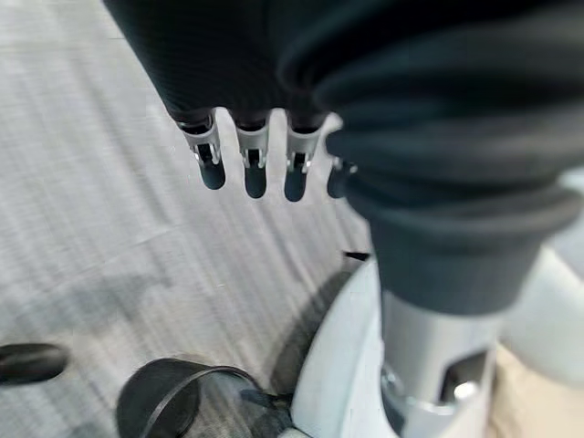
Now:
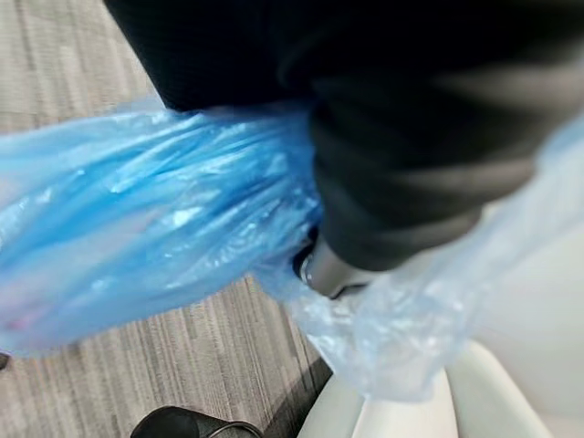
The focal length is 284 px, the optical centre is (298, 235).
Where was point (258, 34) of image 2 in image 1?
on the gripper
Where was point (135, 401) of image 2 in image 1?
[106, 363]
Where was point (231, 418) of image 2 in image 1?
[235, 356]
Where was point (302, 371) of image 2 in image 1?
[311, 294]
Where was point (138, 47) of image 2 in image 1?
on the gripper
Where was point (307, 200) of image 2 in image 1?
out of view
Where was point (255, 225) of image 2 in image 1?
out of view
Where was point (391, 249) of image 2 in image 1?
on the gripper
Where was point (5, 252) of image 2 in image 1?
out of view
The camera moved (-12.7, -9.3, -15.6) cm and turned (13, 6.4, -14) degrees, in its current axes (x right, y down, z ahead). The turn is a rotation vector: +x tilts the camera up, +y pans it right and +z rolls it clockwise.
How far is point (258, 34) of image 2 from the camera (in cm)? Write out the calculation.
Match in image 1: it moves with the camera, so can't triangulate
Depth by eye ≈ 6.1 cm
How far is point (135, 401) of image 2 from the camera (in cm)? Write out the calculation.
Match in image 1: (106, 363)
Lens distortion: small
Corrected for the turn = (106, 363) rotated by (-13, -6.4, 14) degrees = (-16, 398)
Parallax in x = -16 − 135 = -151 px
Pixels from centre = -16 − 298 = -314 px
Depth = (focal length × move right − pixels from centre × move ahead) / parallax = (284 × (-12.7) − (-314) × (-15.6)) / (-151) = (-3606.8 − 4898.4) / (-151) = -8505.2 / (-151) = 56.3 cm
